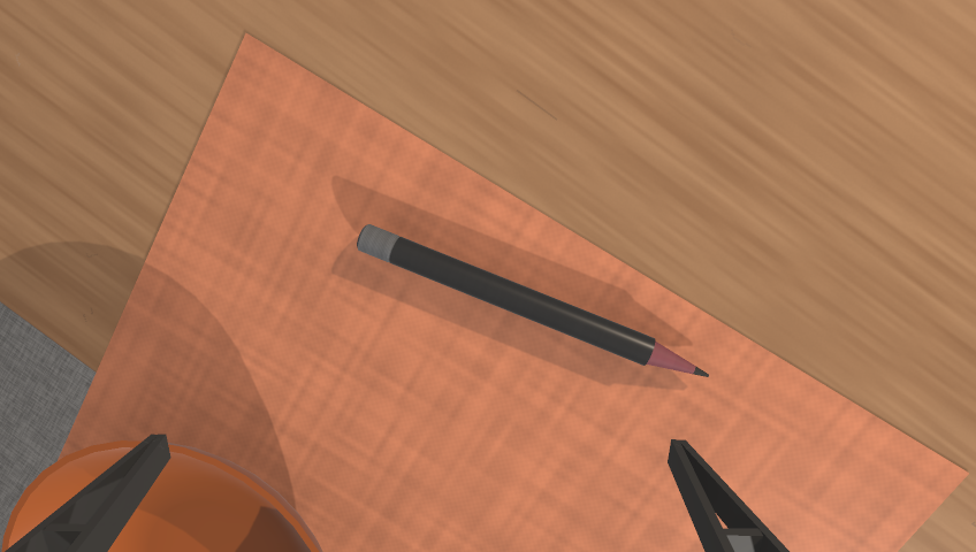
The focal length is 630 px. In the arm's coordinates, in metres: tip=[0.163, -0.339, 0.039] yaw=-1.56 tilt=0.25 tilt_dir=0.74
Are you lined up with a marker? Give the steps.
Marker: pixel (520, 300)
Spot straight below the gripper: (498, 306)
Offset right in the image ~ 0.010 m
Offset up in the image ~ 0.006 m
Image right, in the arm's axes = (cos(yaw), sin(yaw)) = (cos(-1.56), sin(-1.56)) = (0.011, -1.000)
Image up, in the arm's axes = (-sin(yaw), cos(yaw)) = (1.000, 0.011)
Move = offset right * image right + offset up * image up = 0.010 * (0.011, -1.000) + 0.006 * (1.000, 0.011) = (0.006, -0.010) m
New position = tip + move = (0.163, -0.339) + (0.006, -0.010) = (0.169, -0.349) m
Distance to move = sqrt(0.006**2 + (-0.010)**2) = 0.012 m
Lined up (within 0.02 m)? 0.012 < 0.02, so yes
